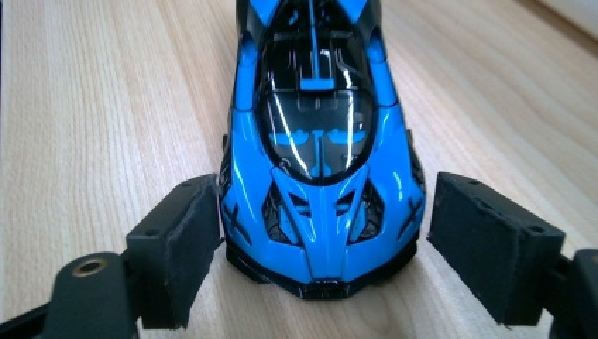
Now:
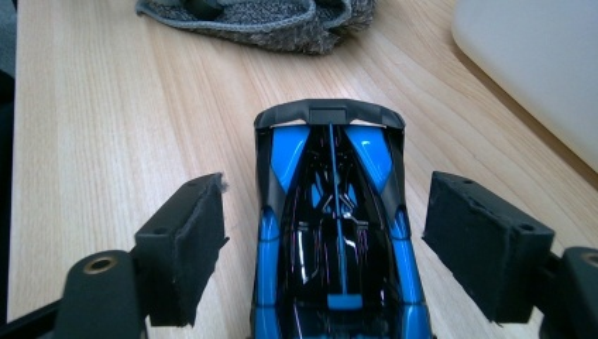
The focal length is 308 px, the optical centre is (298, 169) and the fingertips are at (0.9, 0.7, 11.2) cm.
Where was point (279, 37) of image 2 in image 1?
out of view
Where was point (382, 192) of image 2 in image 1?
[357, 24]
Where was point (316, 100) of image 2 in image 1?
out of view
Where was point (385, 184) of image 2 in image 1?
[360, 17]
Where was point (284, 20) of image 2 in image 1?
out of view
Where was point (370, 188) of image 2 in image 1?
[345, 18]
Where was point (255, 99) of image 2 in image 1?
out of view
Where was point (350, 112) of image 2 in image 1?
out of view
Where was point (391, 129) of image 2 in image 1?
out of view
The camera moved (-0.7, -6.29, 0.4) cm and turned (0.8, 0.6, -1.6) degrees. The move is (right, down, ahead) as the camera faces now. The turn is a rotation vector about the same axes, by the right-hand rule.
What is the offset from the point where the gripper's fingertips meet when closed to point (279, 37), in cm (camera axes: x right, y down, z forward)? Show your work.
Match in image 1: out of view, so can't triangulate
Depth by eye: about 19.0 cm
Right of the camera = (x - centre x) * depth / focal length = (279 - 298) * 19.0 / 308 = -1.2 cm
Down from the camera = (y - centre y) * depth / focal length = (37 - 169) * 19.0 / 308 = -8.1 cm
Offset = (right, down, depth) - fingertips = (-1.2, -8.1, 19.0) - (0.9, 0.7, 11.2) = (-2.1, -8.8, 7.8) cm
Between the fingers? no
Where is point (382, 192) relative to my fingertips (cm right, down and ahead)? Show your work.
Match in image 1: (357, 24)
Lens distortion: small
With the camera's turn undone = (357, 24) rotated by (-0.8, -0.6, 1.6) degrees = (357, 31)
Parallax in y = 31 - 192 = -161 px
Pixels from centre = 31 - 169 = -138 px
Depth = (focal length * move down - pixels from centre * move ahead) / parallax = (308 * (-6.29) - (-138) * 0.4) / (-161) = (-1937.32 - (-55.2)) / (-161) = -1882.12 / (-161) = 11.7 cm
Right of the camera = (x - centre x) * depth / focal length = (382 - 298) * 11.7 / 308 = 3.2 cm
Down from the camera = (y - centre y) * depth / focal length = (192 - 169) * 11.7 / 308 = 0.9 cm
Offset = (right, down, depth) - fingertips = (3.2, 0.9, 11.7) - (0.9, 0.7, 11.2) = (2.3, 0.2, 0.5) cm
Between the fingers? maybe
